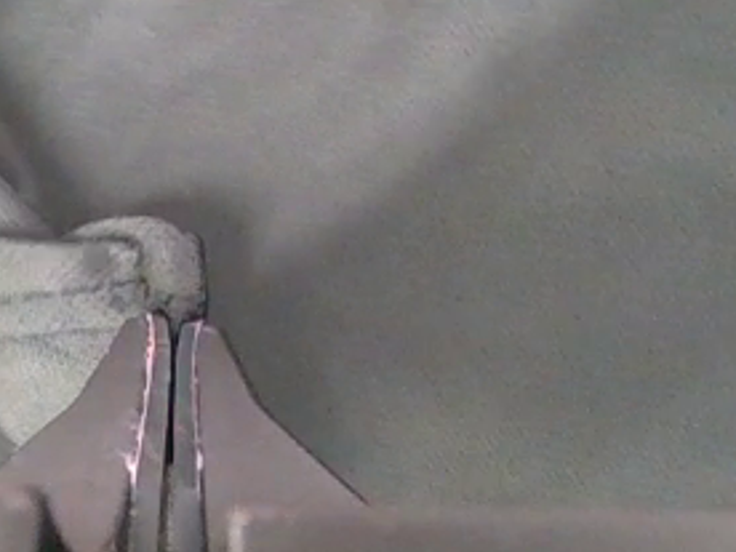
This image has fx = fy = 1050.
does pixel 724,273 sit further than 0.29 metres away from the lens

nope

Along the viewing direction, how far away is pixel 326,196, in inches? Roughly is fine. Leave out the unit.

6

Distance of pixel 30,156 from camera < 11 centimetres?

nope

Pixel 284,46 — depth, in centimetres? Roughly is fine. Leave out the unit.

15

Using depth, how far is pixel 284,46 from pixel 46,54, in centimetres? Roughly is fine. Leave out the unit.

4

